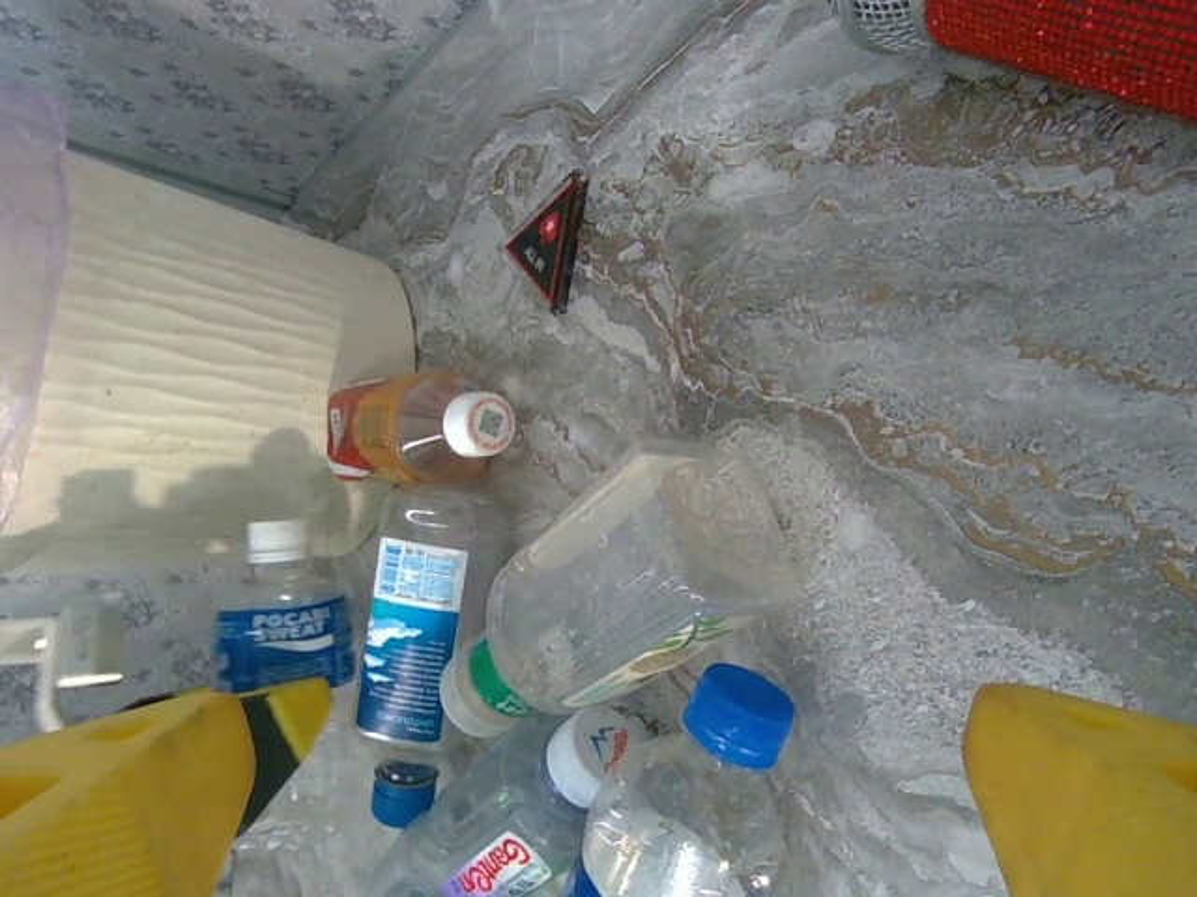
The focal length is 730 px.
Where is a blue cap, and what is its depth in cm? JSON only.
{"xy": [737, 714], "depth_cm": 20.9}
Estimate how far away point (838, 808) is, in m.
0.220
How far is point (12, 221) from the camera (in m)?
0.327
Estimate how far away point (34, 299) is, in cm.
32.2
